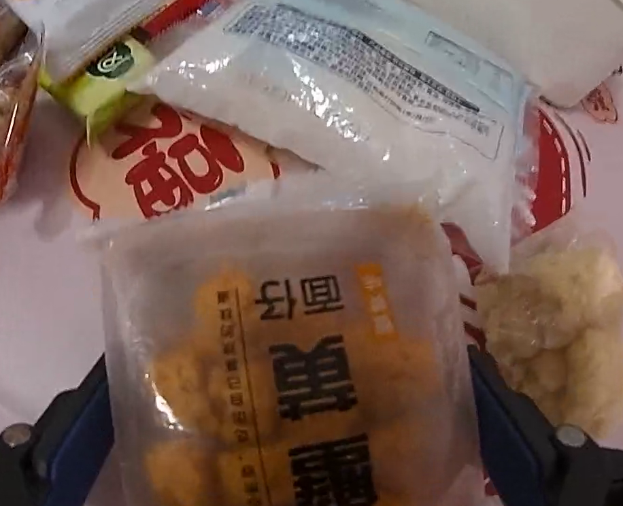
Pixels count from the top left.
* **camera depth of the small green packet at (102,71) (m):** 0.13
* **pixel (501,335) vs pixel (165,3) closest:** pixel (501,335)
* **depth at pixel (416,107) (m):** 0.13
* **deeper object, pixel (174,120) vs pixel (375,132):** pixel (174,120)
